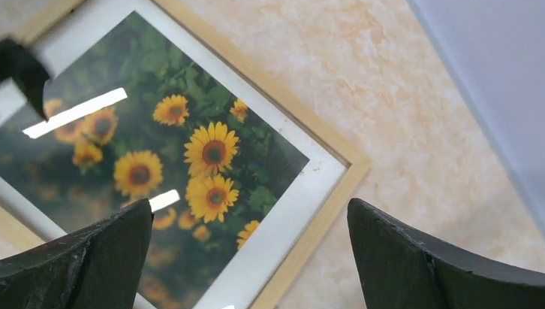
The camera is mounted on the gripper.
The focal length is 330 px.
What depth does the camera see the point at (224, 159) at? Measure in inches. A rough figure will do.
16in
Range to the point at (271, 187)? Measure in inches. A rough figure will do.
16in
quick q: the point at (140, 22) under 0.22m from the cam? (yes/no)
no
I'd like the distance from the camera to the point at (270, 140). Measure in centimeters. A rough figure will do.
42cm
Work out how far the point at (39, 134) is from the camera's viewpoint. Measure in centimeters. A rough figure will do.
36cm
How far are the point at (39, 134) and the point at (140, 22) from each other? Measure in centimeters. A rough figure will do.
19cm
